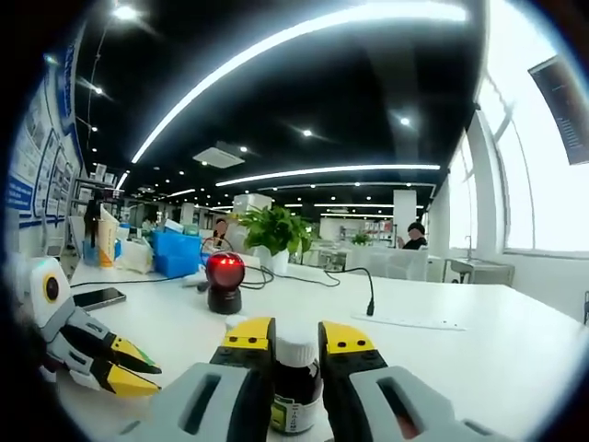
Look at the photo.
> Need the closer of pixel (x=333, y=136) and pixel (x=410, y=367) to the camera.
pixel (x=410, y=367)
> Less than 6 meters between the lens and pixel (x=413, y=150)?
yes
> Give the depth of pixel (x=410, y=333) relative to the camera. (in meters) Leave out the unit.
0.31
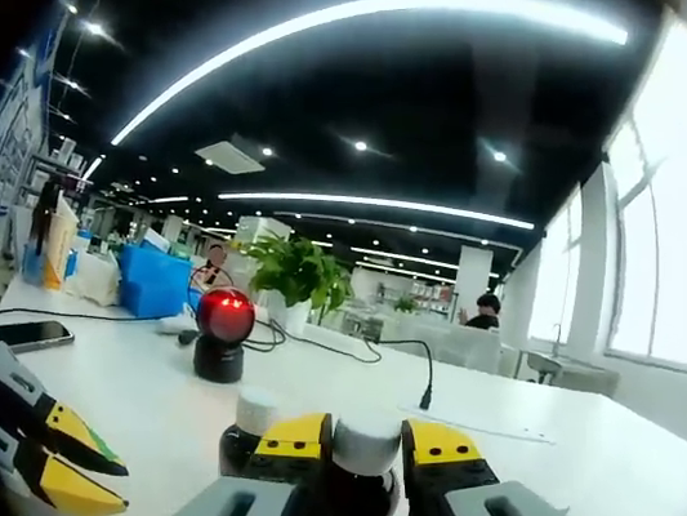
> Need the closer of pixel (x=397, y=65) and pixel (x=168, y=208) to the camera.
pixel (x=397, y=65)
> Less than 1.3 meters between the lens and pixel (x=575, y=183)?
no
> Give the depth of pixel (x=463, y=302) relative to the camera. (in meters) Leave out the unit.
4.51
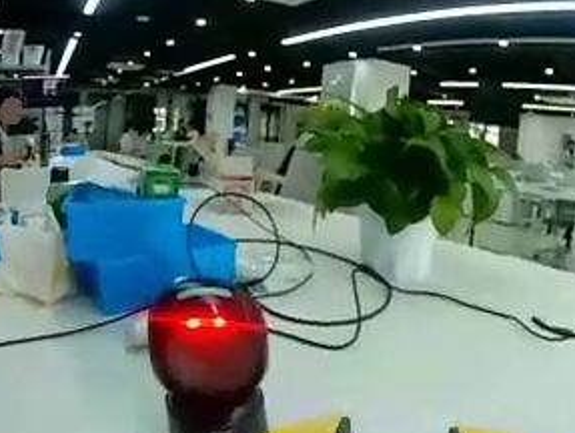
> Need the closer of pixel (x=189, y=59) and pixel (x=75, y=197) to the camera.
pixel (x=75, y=197)
> Less than 6 meters between the lens and pixel (x=469, y=85)?
yes
> Give the depth of pixel (x=73, y=113) relative to the camera. (in meters) Leave out the unit.
5.76
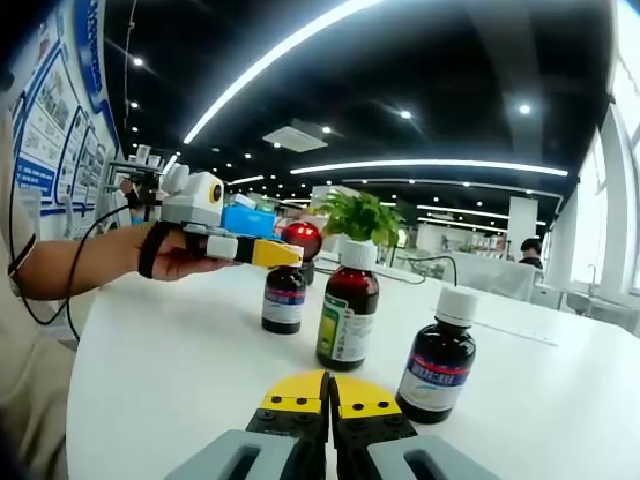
> Need the closer of pixel (x=485, y=289) and pixel (x=445, y=186) to the camera.
pixel (x=485, y=289)
> Less than 0.2 meters between the lens and pixel (x=177, y=394)?
yes
> Give the depth of pixel (x=468, y=77) relative to the camera. (in meters) Leave out the unit.
1.87
